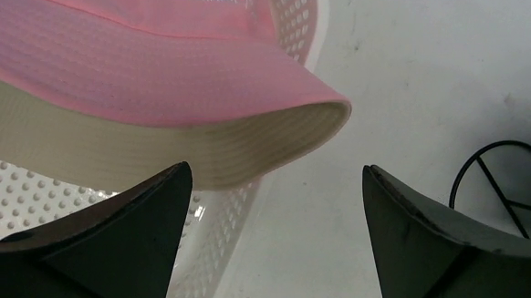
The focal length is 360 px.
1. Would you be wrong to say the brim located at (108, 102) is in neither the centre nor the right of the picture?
no
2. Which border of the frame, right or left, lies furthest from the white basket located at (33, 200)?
right
